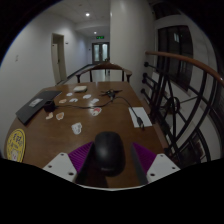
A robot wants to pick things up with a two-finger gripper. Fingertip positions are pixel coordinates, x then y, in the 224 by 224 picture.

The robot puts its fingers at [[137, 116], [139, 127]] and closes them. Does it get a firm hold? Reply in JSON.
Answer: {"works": false, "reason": "slips"}

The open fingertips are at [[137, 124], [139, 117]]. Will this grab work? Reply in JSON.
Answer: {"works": false, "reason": "slips"}

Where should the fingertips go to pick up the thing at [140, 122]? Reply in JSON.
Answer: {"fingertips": [[130, 122], [146, 119]]}

